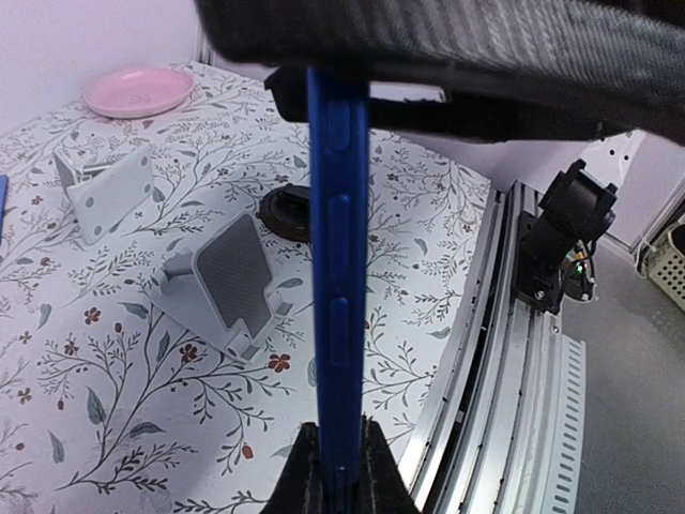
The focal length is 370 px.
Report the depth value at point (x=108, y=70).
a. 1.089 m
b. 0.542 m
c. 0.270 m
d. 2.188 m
b.

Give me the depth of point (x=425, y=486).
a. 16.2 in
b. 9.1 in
b.

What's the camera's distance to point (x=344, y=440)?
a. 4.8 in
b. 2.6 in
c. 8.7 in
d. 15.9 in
b.

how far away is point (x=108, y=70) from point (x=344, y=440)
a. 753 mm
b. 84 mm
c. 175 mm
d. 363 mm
a.

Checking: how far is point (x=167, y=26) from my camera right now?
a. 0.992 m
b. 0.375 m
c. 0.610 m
c.

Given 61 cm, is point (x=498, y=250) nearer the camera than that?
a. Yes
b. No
a.

